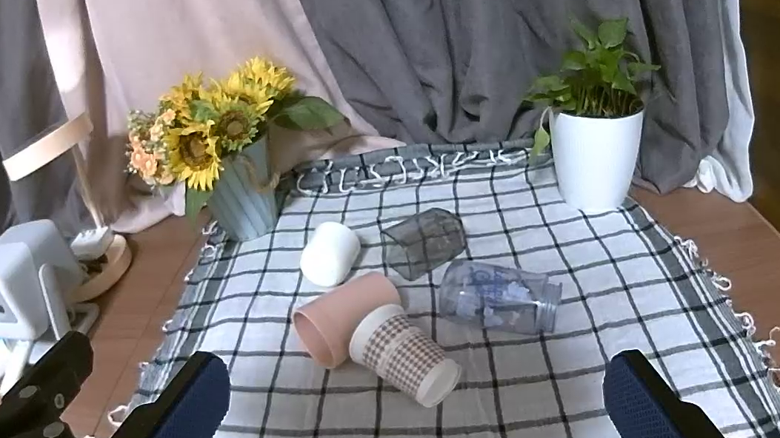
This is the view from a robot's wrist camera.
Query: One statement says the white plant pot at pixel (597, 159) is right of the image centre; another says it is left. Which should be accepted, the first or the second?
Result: The first.
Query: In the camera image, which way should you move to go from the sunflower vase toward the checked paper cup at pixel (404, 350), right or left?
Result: Right.
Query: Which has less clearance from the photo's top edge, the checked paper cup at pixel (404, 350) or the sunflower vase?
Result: The sunflower vase.
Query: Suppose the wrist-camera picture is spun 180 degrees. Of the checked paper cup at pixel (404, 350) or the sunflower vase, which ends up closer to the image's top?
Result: The checked paper cup.
